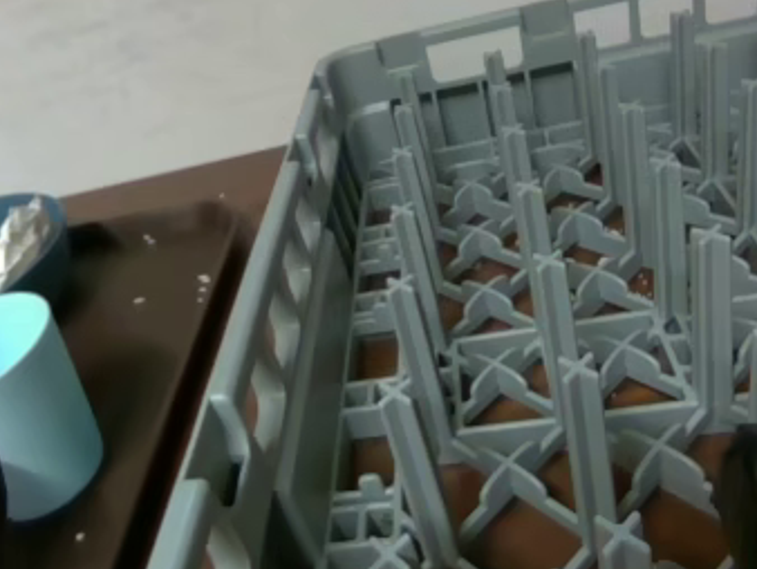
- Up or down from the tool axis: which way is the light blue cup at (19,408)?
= down
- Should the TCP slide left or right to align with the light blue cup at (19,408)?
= left
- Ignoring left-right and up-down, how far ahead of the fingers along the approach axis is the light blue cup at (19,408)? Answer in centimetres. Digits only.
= 16.9
